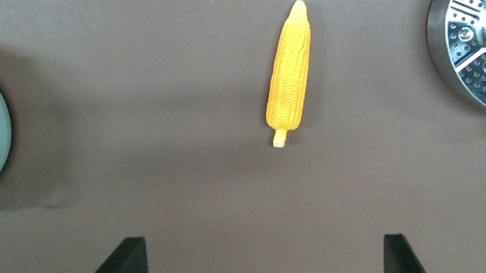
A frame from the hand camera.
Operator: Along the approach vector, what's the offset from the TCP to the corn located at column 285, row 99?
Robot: roughly 0.388m
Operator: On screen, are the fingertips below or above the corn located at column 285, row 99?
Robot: below
